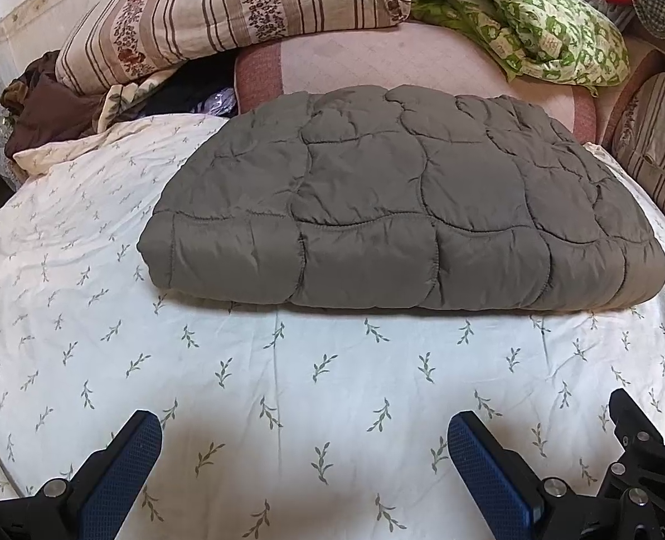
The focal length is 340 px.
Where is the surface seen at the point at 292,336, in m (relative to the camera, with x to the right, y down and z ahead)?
(-0.031, 0.052, 0.261)

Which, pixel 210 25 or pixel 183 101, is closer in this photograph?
pixel 210 25

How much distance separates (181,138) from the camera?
0.546 meters

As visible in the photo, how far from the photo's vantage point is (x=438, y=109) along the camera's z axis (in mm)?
328

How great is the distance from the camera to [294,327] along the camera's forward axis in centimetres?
26.9

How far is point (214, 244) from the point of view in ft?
0.738

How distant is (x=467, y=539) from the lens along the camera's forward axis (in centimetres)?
14.5

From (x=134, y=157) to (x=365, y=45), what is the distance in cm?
46.4

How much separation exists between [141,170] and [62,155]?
0.821ft

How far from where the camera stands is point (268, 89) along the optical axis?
57.8 cm

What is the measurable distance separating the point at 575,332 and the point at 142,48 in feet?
2.640

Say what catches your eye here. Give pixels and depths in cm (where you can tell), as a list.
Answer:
- folded grey quilted jacket [408, 215]: 23.0 cm
- leaf-print sheet [308, 399]: 22.1 cm
- striped pillow [241, 3]

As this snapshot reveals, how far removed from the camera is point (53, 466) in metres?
0.158

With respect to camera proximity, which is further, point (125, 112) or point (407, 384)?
point (125, 112)

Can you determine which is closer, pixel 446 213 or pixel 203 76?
pixel 446 213

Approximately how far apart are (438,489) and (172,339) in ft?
0.758

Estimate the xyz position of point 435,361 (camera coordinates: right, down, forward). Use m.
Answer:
(0.078, 0.067, 0.243)

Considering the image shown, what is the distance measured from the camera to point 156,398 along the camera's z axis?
0.216 meters
